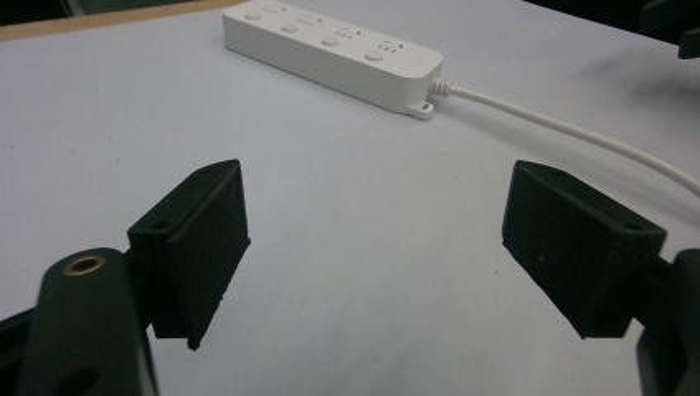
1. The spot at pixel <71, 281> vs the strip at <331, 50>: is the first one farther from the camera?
no
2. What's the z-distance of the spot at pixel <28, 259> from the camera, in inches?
That's 6.5in.
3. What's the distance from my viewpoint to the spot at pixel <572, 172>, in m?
The depth is 0.253m.
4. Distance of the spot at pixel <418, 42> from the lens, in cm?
Looks like 41.2cm.
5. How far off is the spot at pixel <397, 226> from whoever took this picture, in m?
0.201m or so.
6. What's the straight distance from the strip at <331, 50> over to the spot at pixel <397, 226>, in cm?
Just about 16.8cm.
